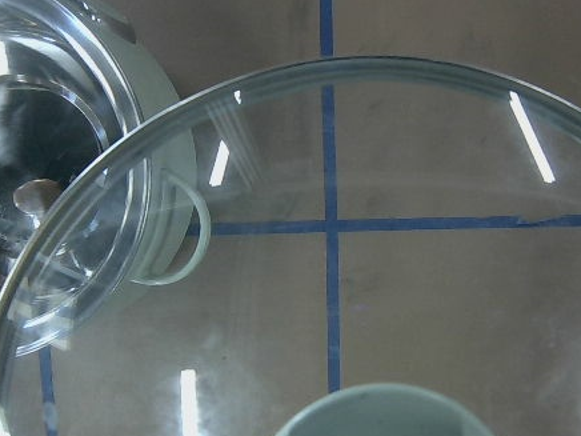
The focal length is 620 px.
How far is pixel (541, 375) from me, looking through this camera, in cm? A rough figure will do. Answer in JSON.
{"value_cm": 50}
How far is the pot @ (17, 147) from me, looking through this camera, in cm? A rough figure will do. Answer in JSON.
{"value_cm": 48}
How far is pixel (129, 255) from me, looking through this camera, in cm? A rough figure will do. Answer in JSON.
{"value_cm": 33}
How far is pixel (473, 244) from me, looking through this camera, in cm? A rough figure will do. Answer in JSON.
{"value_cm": 50}
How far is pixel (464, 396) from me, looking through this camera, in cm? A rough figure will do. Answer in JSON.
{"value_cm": 51}
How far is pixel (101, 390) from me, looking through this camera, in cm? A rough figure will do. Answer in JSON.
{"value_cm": 52}
